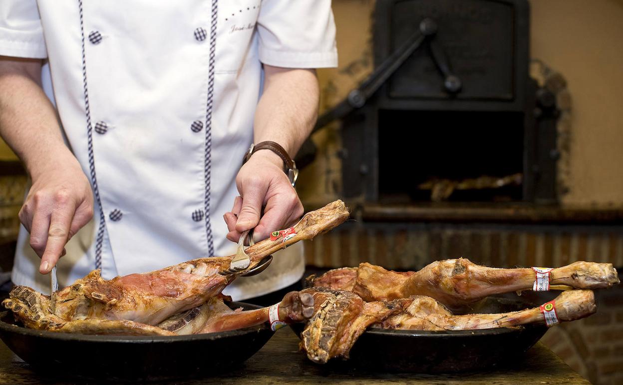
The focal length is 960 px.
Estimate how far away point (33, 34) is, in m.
1.460
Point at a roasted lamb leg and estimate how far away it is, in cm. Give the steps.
Pixel: (187, 321)
Endpoints: (15, 311), (311, 311)
Size in the image = 311 - 15 = 296 px
Physical size ≈ 34.3 cm
Distance from the camera = focal length · physical size / size in the image = 960 · 34.3 / 296 = 111.2 cm
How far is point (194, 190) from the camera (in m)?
1.471
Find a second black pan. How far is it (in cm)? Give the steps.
Pixel: (445, 344)
Endpoints: (327, 363), (545, 331)
Size in the image = √((545 - 327)² + (363 - 331)²) = 220 px
Physical size ≈ 24.5 cm
Distance from the camera = focal length · physical size / size in the image = 960 · 24.5 / 220 = 106.9 cm
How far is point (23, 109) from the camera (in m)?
1.420
